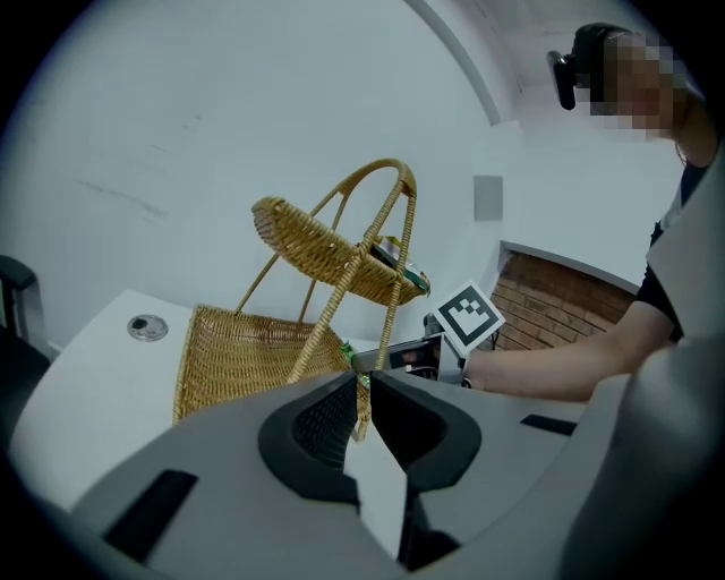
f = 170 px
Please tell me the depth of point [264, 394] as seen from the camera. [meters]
About 0.066m.
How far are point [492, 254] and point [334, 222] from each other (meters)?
About 0.780m.
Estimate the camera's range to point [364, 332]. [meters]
About 0.587m.
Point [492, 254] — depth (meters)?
About 0.688m.
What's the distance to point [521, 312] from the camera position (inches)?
About 26.1in.
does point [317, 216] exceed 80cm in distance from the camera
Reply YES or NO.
NO.
